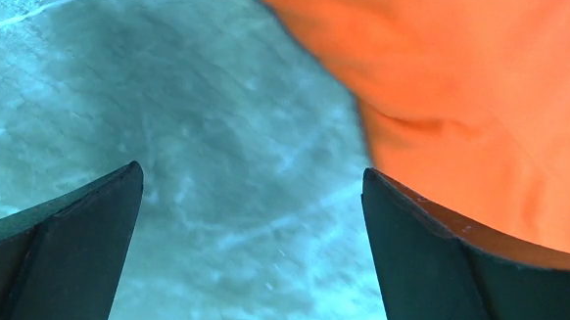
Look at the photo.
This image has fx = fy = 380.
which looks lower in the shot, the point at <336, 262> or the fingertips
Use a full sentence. The point at <336, 262> is lower in the shot.
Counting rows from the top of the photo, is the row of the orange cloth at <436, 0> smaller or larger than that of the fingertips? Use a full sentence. The row number is smaller for the orange cloth at <436, 0>.
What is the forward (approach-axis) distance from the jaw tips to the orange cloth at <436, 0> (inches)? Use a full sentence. In the pointing direction, the distance still to close between the jaws and the orange cloth at <436, 0> is 2.7 in.
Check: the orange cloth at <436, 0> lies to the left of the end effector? No
